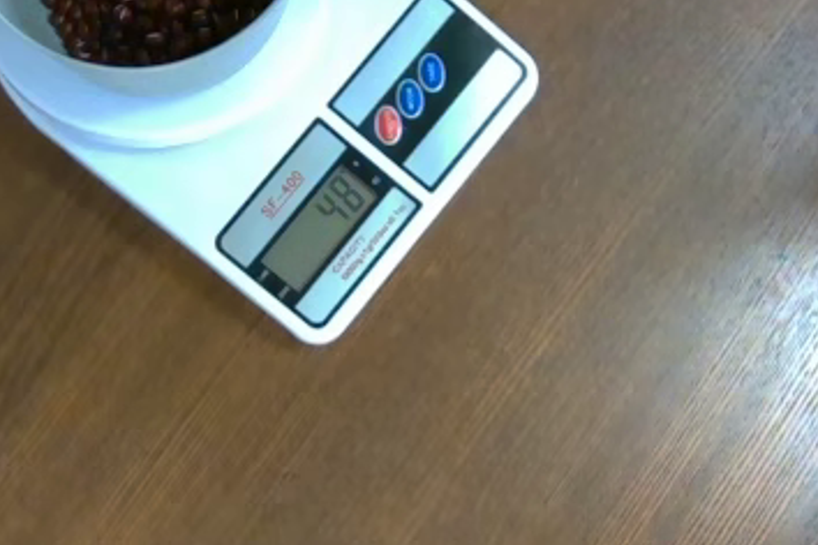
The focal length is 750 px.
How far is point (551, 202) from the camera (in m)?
0.32
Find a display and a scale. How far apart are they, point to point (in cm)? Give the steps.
Display: at (343, 202), depth ≈ 30.5 cm
Scale: at (301, 165), depth ≈ 30.3 cm
Difference across the image ≈ 2.2 cm
Depth difference = 30.5 - 30.3 = 0.2 cm
Straight-line distance = √(difference across the image² + depth difference²) = √(2.2² + 0.2²) = 2.2 cm
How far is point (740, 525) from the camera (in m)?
0.31
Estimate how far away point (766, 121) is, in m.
0.33
